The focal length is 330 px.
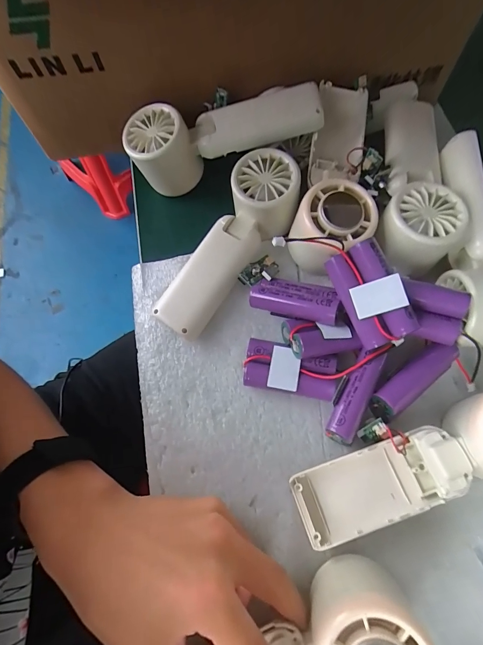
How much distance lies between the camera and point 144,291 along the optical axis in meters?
0.283

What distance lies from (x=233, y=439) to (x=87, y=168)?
1.062 m

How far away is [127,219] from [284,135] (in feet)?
3.355

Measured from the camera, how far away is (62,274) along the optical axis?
1.147 metres

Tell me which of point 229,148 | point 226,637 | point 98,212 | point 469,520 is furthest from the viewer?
point 98,212

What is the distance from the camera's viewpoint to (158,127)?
0.269 m

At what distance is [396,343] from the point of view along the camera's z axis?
215 mm

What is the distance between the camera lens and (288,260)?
0.276 metres

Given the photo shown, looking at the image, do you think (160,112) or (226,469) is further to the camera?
(160,112)

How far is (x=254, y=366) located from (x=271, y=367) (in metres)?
0.013

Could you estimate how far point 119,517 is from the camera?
0.597 ft

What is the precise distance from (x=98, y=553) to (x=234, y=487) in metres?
0.090

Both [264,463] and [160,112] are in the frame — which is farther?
[160,112]

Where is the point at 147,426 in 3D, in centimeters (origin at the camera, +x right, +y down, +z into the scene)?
(-7.0, 7.7, 24.2)

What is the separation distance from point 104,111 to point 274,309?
0.220 metres

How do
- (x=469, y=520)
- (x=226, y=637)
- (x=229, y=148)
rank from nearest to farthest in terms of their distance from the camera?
(x=226, y=637)
(x=469, y=520)
(x=229, y=148)

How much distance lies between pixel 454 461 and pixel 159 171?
1.008 feet

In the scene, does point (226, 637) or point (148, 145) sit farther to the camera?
point (148, 145)

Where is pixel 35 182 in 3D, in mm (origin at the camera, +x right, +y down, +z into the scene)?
(-771, -522, 1226)

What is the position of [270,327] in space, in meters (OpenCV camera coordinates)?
(0.024, 0.004, 0.263)

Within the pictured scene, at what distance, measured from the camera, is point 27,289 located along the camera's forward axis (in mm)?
1108

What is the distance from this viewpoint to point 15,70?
25.3 cm

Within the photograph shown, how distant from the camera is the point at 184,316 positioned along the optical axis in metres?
0.256
